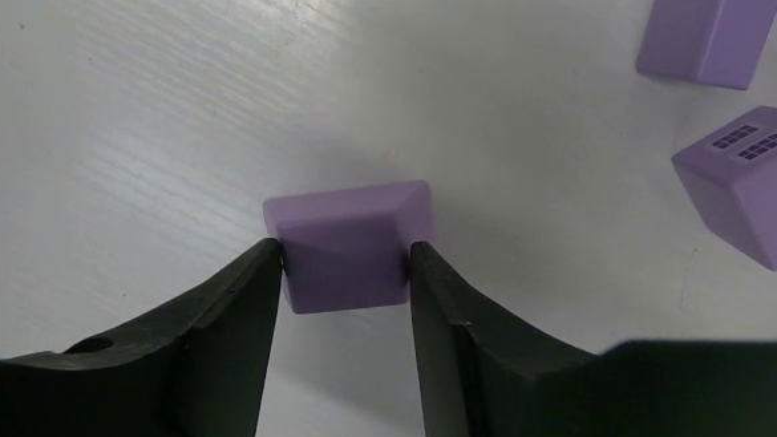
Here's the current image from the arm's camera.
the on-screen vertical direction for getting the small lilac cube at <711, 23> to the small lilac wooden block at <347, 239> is down
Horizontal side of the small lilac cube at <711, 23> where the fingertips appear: left
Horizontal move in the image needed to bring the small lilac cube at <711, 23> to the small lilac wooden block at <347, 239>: left.
